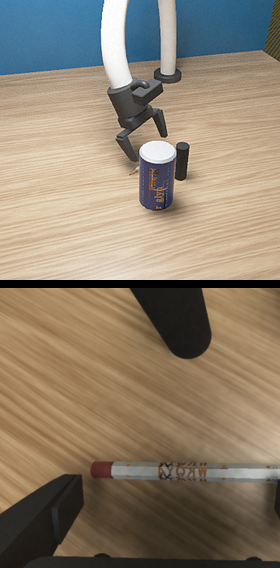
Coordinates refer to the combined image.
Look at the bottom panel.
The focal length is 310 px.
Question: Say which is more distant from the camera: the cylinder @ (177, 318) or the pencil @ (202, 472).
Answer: The pencil.

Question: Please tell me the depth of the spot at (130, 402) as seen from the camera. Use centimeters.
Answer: 18.5 cm.

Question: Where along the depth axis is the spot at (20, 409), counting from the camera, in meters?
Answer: 0.208 m.

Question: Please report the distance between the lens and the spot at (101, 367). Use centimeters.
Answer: 19.3 cm.

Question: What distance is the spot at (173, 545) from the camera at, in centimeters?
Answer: 17.0 cm.

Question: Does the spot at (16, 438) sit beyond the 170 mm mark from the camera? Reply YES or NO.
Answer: YES.

